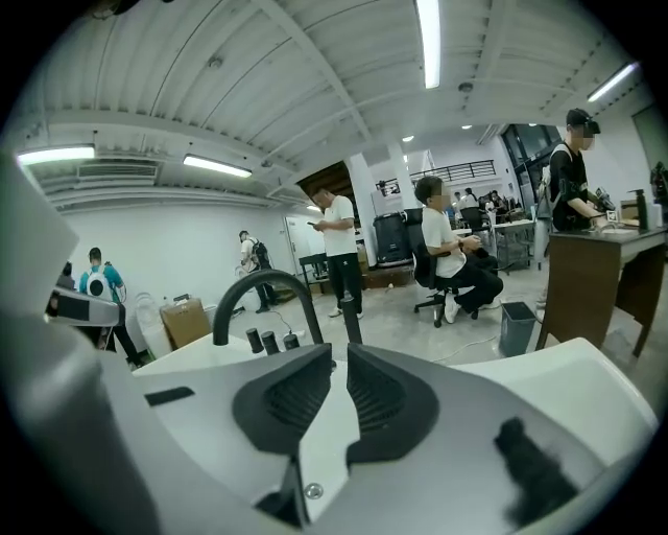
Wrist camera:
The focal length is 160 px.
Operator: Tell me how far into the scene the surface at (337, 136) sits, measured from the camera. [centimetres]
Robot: The surface at (337, 136) sits about 244.2 centimetres away.
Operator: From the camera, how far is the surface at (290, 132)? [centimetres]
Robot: 207.5 centimetres, roughly.
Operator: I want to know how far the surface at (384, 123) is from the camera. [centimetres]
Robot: The depth is 221.0 centimetres.
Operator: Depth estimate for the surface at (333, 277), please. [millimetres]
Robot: Roughly 1910 millimetres from the viewpoint.
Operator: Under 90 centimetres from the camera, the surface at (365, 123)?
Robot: No.
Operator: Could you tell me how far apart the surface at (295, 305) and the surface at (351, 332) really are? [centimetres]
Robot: My estimate is 289.5 centimetres.
